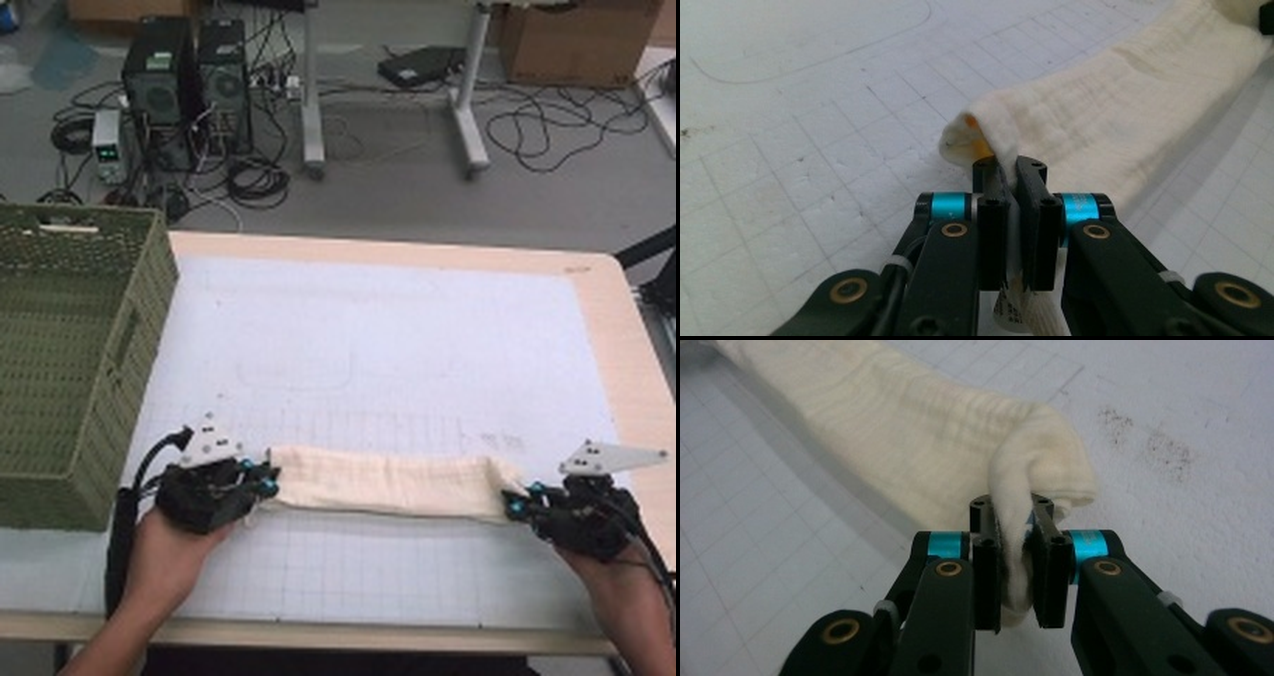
Does the camera see the surface at (712, 308) from a shorter distance than the cloth @ (1101, 119)?
yes
Looking at this photo, what's the depth of the surface at (1149, 96)? Answer in a sentence.
I'd estimate 16.9 centimetres.
Estimate the distance between the camera and the surface at (950, 106). Answer in a sentence.
It's about 16.5 centimetres away.
dist the cloth @ (1101, 119) to the surface at (950, 106)? Tell me briefly.
Best guess: 7.9 centimetres.
Depth estimate for the surface at (884, 280), please. Tell me briefly.
Depth: 5.9 centimetres.
Which is closest to the camera between the surface at (702, 116) and the surface at (772, 269)? Answer in a sentence.
I'd say the surface at (772, 269).
Could you tell me how far apart the surface at (1149, 96) and the surface at (712, 308) really are? Tell me briefly.
Roughly 21.4 centimetres in a straight line.
Estimate the distance between the camera and the surface at (1140, 185). Tell me briefly.
Looks like 13.0 centimetres.
